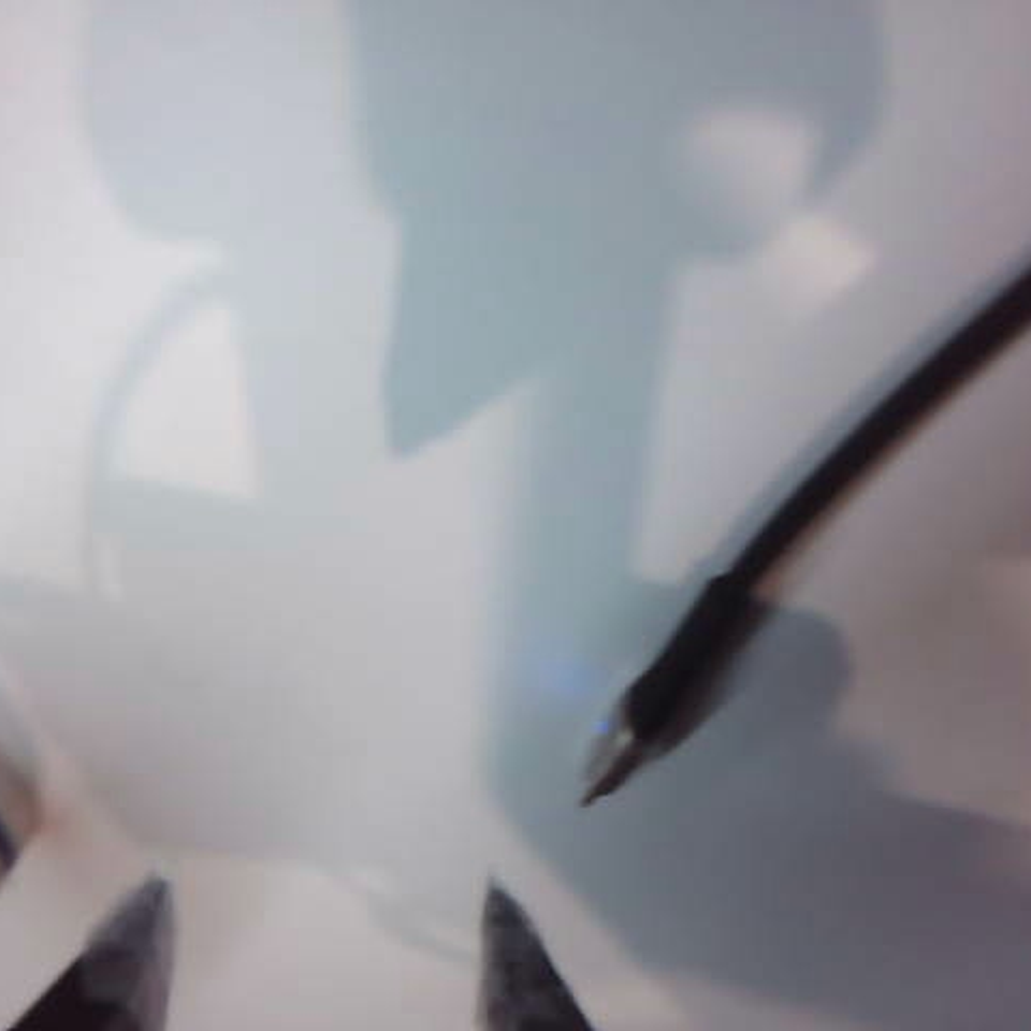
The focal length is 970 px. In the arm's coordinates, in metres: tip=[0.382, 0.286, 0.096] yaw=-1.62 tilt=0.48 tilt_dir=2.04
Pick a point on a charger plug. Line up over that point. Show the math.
Charger plug: pixel (660, 720)
Where the gripper would land: (529, 519)
Gap right in the image ≈ 0.025 m
Gap up in the image ≈ -0.019 m
Image right, in the arm's axes = (cos(yaw), sin(yaw)) = (cos(-1.62), sin(-1.62)) = (-0.049, -0.999)
Image up, in the arm's axes = (-sin(yaw), cos(yaw)) = (0.999, -0.049)
Move = gap right · image right + gap up · image up = 0.025 · (-0.049, -0.999) + (-0.019) · (0.999, -0.049) = (-0.020, -0.024) m
Target = tip + move = (0.382, 0.286) + (-0.020, -0.024) = (0.362, 0.262) m
Length of the move = √((-0.020)² + (-0.024)²) = 0.031 m
Already lined up (within 0.02 m)? 0.031 ≥ 0.02, so no
